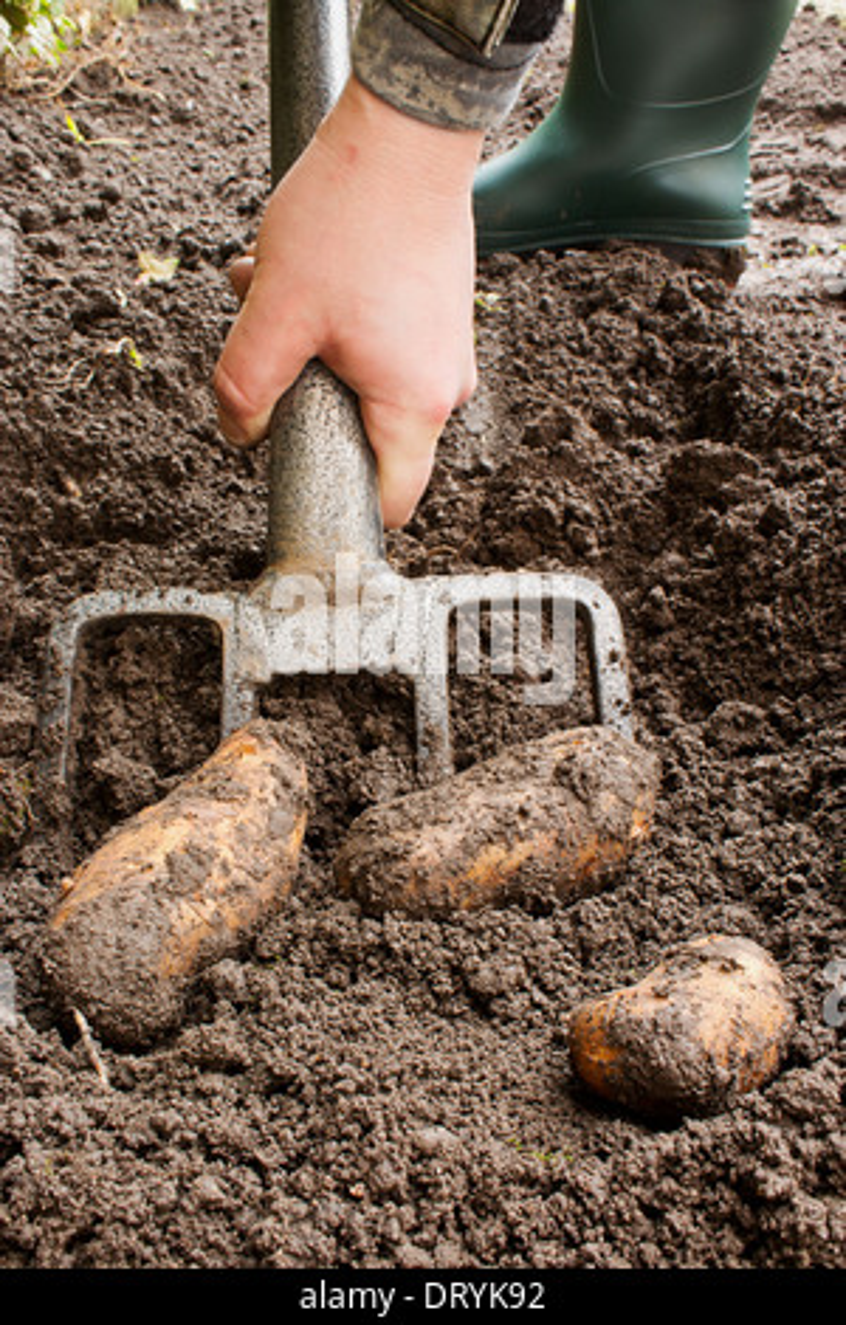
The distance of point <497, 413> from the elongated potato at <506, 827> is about 26.7cm.
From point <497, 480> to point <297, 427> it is 13.7cm.
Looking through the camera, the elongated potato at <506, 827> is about 51.9cm away.
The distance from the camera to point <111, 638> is 60.9cm.
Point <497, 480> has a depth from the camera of 69.4cm.
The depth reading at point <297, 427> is 57.9cm.
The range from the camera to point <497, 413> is 73.4cm.
